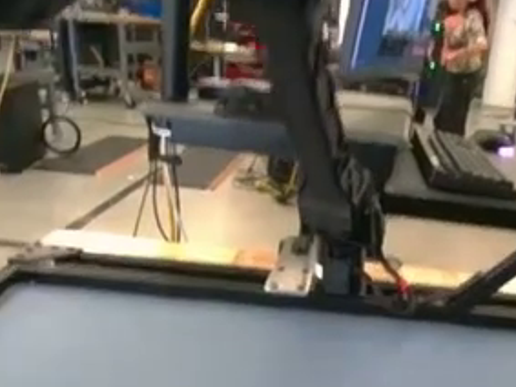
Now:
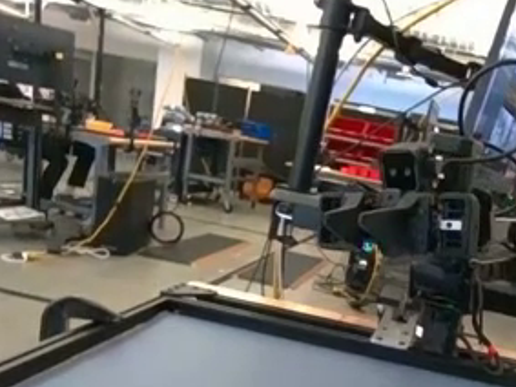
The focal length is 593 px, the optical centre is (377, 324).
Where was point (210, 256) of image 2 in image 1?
[116, 162]
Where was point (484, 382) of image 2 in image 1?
[396, 319]
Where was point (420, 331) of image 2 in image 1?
[319, 270]
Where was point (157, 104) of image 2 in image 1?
out of view
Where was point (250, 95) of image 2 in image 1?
out of view
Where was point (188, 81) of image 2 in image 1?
out of view
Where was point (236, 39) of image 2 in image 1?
out of view
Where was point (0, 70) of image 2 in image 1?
out of view
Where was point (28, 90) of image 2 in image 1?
out of view
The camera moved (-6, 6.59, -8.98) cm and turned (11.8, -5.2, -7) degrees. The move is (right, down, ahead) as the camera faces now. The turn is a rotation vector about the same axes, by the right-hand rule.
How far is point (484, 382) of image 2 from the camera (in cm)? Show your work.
Same point in image 1: (396, 319)
Lens distortion: small
With the camera's turn undone = (396, 319) rotated by (-11.8, 5.2, 7) degrees = (444, 449)
Disparity in y = 449 − 382 = 67 px
Pixels from centre = 449 − 324 = 125 px
Depth = (focal length × move down − pixels from centre × move ahead) / disparity = (593 × 6.59 − 125 × (-8.98)) / 67 = (3907.87 − (-1122.5)) / 67 = 5030.37 / 67 = 75.1 cm
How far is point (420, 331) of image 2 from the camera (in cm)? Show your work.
Same point in image 1: (319, 270)
Lens distortion: small
With the camera's turn undone = (319, 270) rotated by (-11.8, 5.2, 7) degrees = (373, 389)
Disparity in y = 389 − 331 = 58 px
Pixels from centre = 389 − 324 = 65 px
Depth = (focal length × move down − pixels from centre × move ahead) / disparity = (593 × 6.59 − 65 × (-8.98)) / 58 = (3907.87 − (-583.7)) / 58 = 4491.57 / 58 = 77.4 cm
